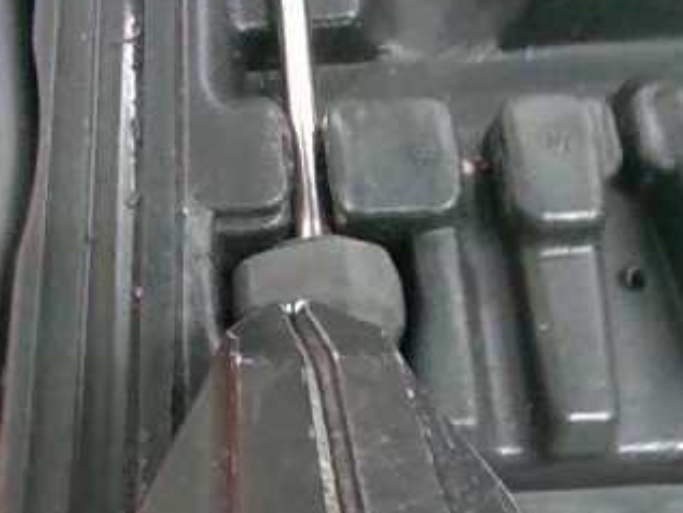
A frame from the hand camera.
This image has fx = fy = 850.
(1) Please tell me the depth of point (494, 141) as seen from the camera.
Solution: Point (494, 141) sits about 4.7 inches away.
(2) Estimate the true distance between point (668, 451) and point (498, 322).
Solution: My estimate is 1.0 inches.
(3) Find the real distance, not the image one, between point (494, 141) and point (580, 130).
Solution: My estimate is 0.4 inches.
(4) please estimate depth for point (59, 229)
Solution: The camera is 4.0 inches from point (59, 229).
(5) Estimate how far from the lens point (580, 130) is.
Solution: About 4.6 inches from the camera.
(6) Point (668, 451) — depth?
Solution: I'd say 4.2 inches.
